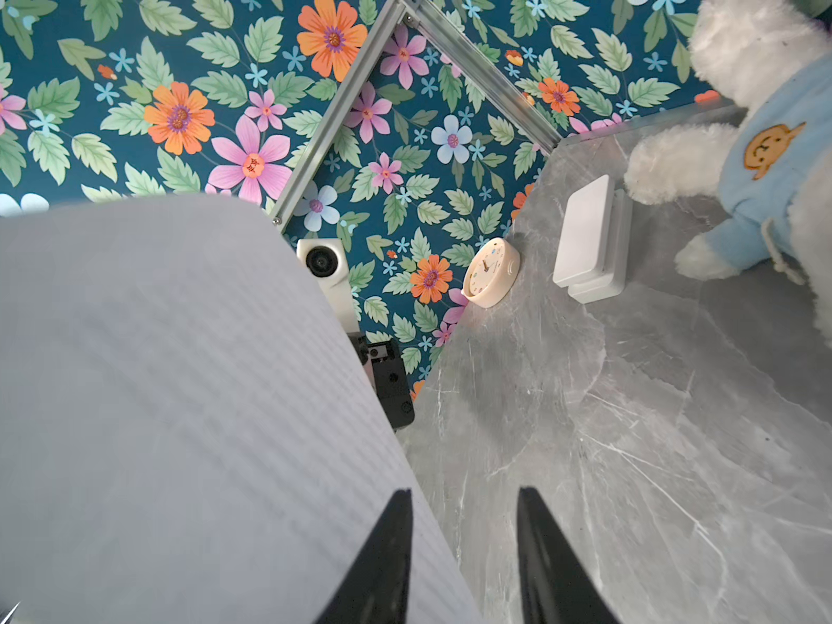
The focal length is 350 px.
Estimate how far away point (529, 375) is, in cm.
49.0
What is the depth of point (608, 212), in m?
0.43
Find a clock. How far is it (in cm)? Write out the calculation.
Location: (492, 271)
Edge pixels: (472, 301), (510, 246)
Apparent span = sqrt((510 - 472)^2 + (301 - 246)^2) = 67 px
Real span: about 11.5 cm
Depth = focal length * real span / apparent span = 350 * 11.5 / 67 = 60.1 cm
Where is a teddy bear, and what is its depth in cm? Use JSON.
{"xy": [823, 175], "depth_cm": 20.3}
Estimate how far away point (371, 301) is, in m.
0.75
